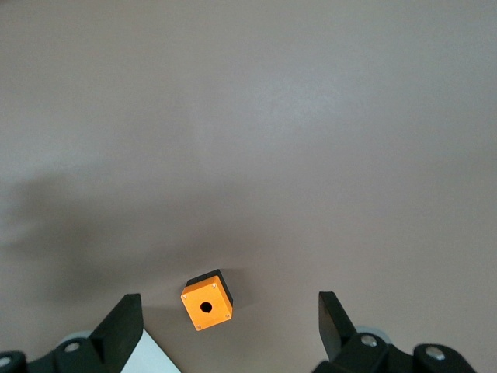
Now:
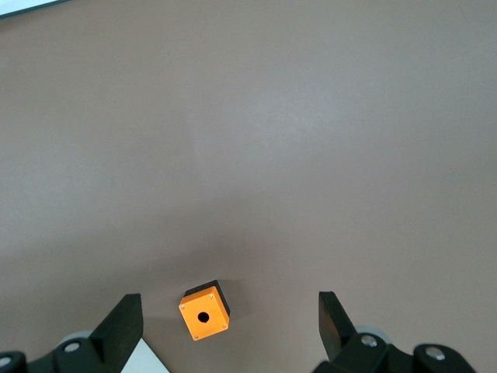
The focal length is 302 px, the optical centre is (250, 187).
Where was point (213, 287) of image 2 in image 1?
[216, 277]
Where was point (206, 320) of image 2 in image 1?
[208, 310]
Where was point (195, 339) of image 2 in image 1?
[198, 329]
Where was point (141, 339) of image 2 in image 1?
[143, 331]
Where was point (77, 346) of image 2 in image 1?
on the gripper
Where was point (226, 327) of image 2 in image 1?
[229, 317]
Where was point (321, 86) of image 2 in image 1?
[326, 67]
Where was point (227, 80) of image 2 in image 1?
[229, 61]
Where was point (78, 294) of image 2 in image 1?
[77, 285]
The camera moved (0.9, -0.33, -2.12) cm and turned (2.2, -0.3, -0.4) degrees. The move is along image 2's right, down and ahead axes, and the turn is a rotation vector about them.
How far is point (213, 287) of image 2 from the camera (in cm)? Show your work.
Match in image 1: (216, 277)
Lens distortion: small
With the camera's turn undone = (216, 277) rotated by (-2.2, 0.3, 0.4) degrees = (217, 289)
Disparity in x = 217 - 213 = 4 px, too small to triangulate
Estimated depth ~ 58.6 cm
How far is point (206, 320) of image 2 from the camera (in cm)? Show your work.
Match in image 1: (208, 310)
Lens distortion: small
With the camera's turn undone = (208, 310) rotated by (-2.2, 0.3, 0.4) degrees = (208, 323)
Disparity in y = 323 - 320 = 3 px, too small to triangulate
Estimated depth ~ 57.1 cm
